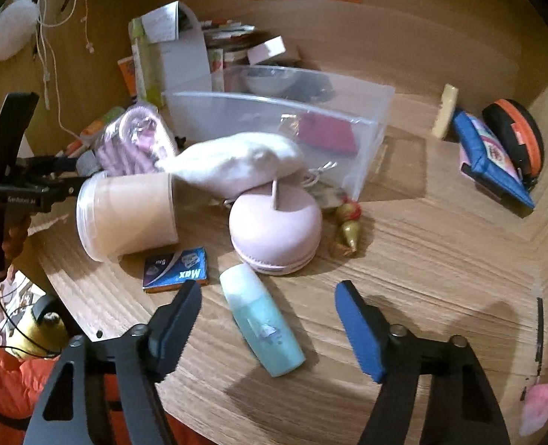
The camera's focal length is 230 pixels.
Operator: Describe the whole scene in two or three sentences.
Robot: A cluttered wooden table holds a clear plastic bin, a round pinkish object, a pale cylinder and several smaller items. Two black gripper fingers reach in from the bottom edge, on either side of a small item with a white end and a blue-green body. Something red is visible below the table at the lower left.
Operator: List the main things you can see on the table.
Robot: There is a clear plastic bin, a pale cylinder, a round pinkish object, a small dark blue packet, a white and blue-green item, and an orange and black rounded object.
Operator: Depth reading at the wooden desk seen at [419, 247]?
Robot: ~0.163 metres
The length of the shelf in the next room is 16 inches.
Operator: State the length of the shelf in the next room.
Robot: 16 inches.
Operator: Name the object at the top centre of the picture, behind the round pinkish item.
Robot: A clear plastic bin.
